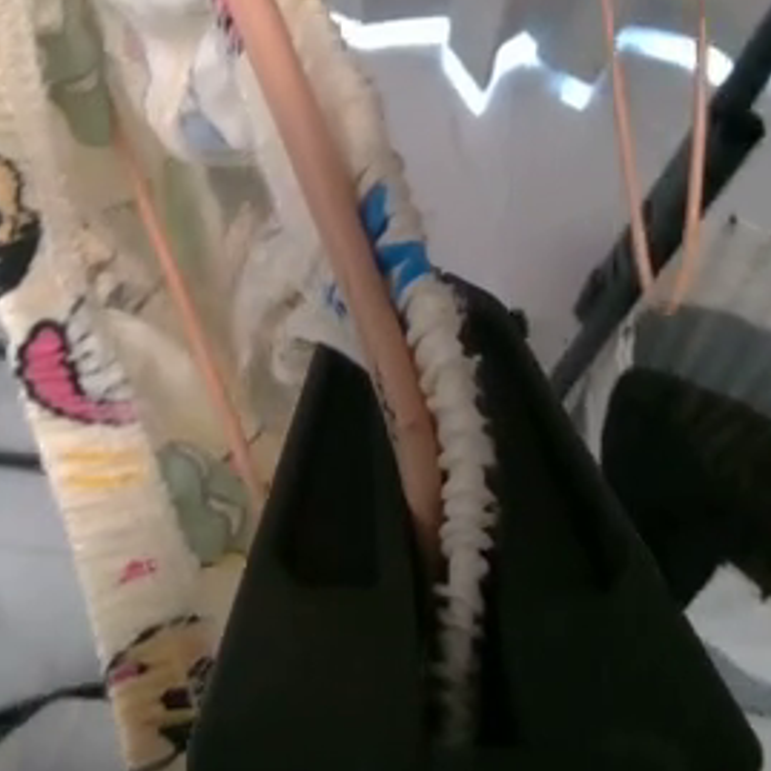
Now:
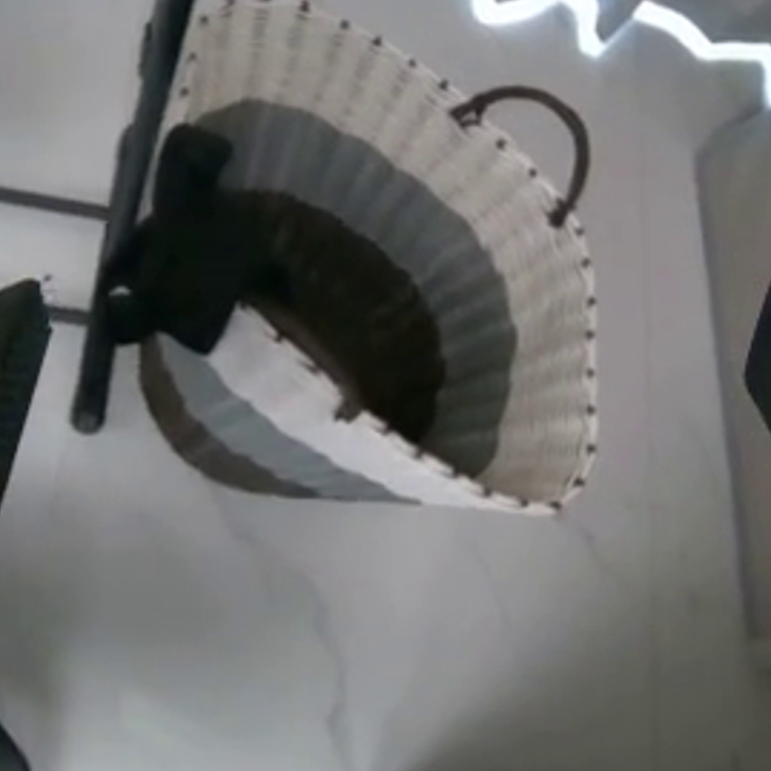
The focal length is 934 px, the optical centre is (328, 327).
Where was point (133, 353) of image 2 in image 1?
hidden
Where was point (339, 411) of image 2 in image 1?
out of view
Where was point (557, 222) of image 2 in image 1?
out of view
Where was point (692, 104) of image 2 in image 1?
out of view
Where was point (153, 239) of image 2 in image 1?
[616, 494]
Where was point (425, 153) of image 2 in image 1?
out of view
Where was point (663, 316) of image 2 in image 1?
out of view
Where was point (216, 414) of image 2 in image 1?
hidden
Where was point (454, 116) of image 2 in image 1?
out of view
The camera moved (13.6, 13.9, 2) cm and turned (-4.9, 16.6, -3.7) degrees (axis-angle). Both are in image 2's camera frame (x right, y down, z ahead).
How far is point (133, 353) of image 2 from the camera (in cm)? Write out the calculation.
Same point in image 1: hidden, so can't triangulate
Estimated depth: about 112.9 cm
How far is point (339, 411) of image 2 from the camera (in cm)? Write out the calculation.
Same point in image 1: out of view, so can't triangulate
Estimated depth: about 73.6 cm
